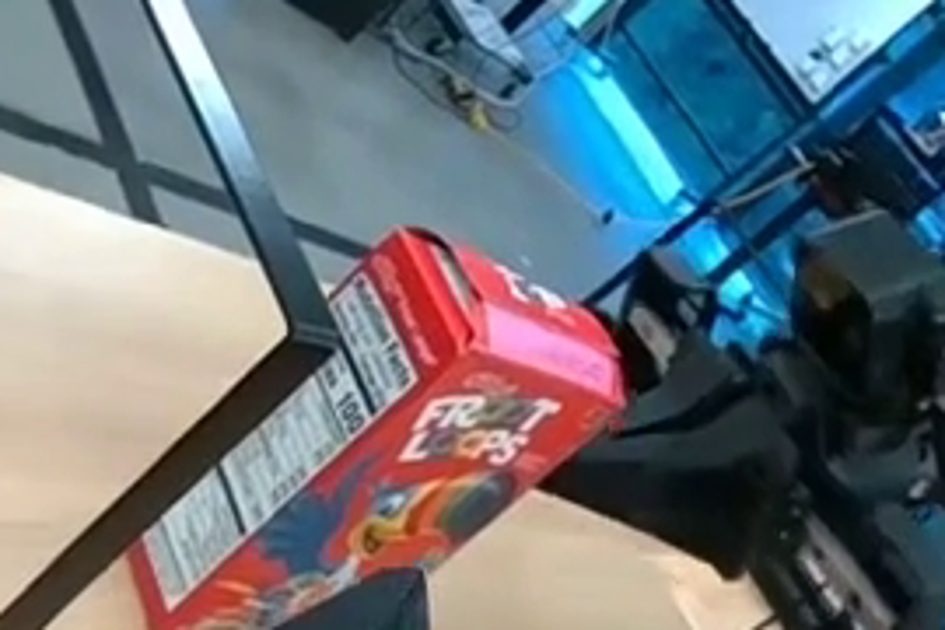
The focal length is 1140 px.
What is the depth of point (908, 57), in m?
2.146
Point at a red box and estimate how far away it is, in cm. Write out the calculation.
Location: (463, 393)
Edge pixels: (147, 622), (545, 291)
Apparent size = sqrt((545 - 147)^2 + (622 - 291)^2) = 518 px
True size: about 12.8 cm
Distance = focal length * true size / apparent size = 1140 * 12.8 / 518 = 28.2 cm
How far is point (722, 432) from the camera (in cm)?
37.5
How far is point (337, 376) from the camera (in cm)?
25.4
